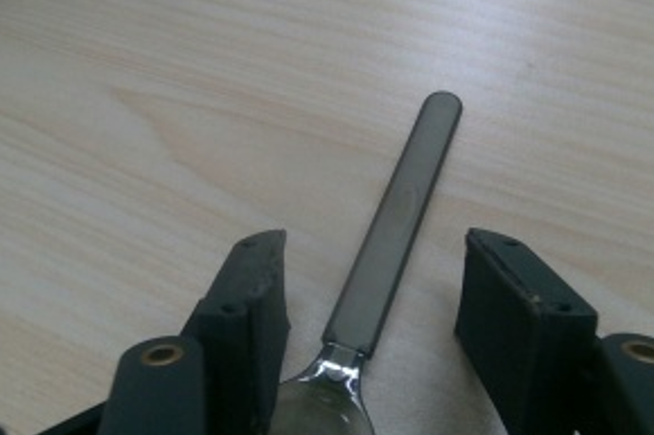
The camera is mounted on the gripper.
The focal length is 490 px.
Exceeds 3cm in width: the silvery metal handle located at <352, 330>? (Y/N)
N
